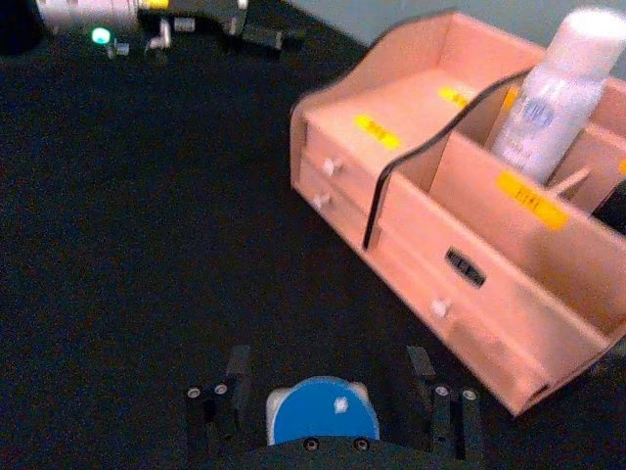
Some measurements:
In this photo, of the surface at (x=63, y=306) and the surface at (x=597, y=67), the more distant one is the surface at (x=63, y=306).
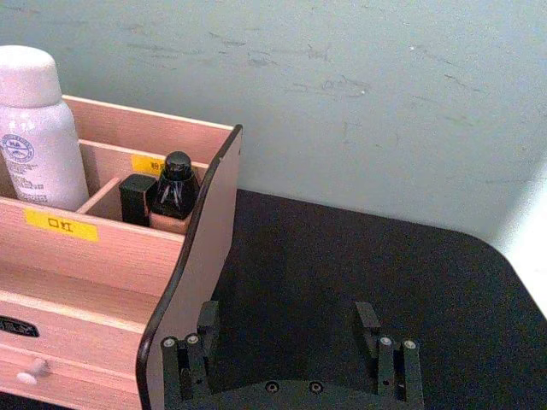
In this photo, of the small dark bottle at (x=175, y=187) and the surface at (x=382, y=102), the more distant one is the surface at (x=382, y=102).
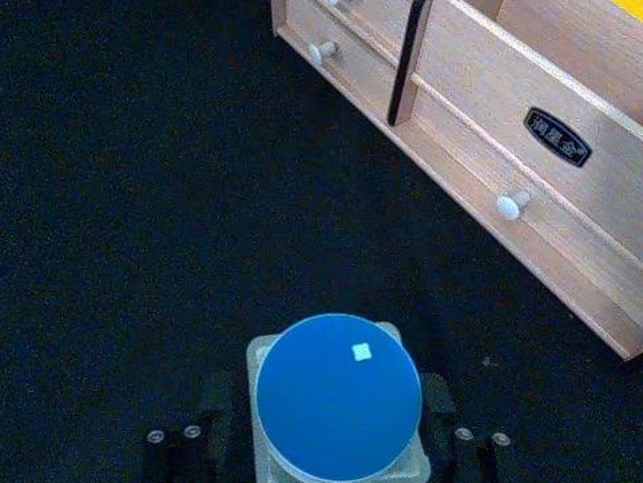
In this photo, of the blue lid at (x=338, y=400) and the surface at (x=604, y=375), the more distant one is the surface at (x=604, y=375).
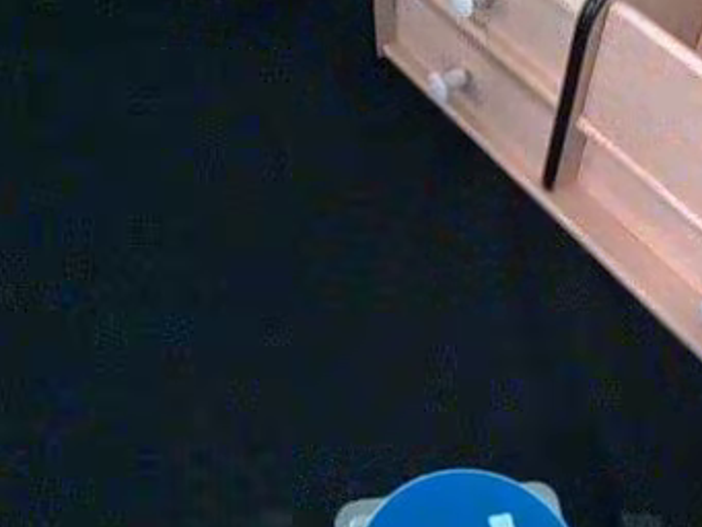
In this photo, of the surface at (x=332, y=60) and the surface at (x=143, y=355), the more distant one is the surface at (x=332, y=60).
